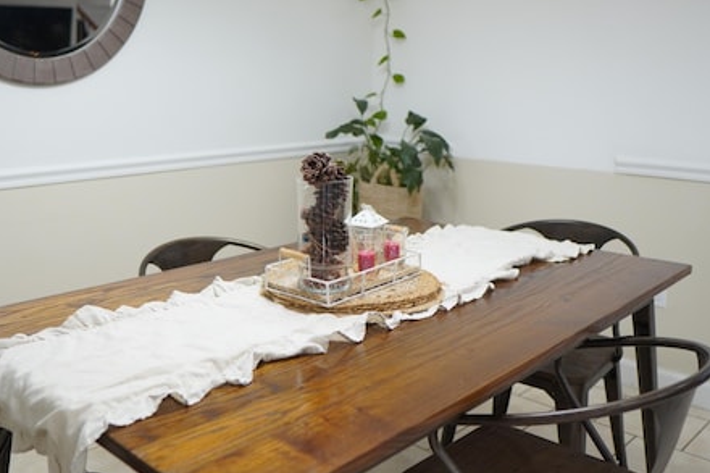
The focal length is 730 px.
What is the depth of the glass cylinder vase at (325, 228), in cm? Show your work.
Endpoints: (325, 181), (325, 280)
True size ~ 22.2 cm
Size in pixels = 280 - 181 = 99 px
Depth = focal length * true size / size in pixels = 730 * 22.2 / 99 = 163.7 cm
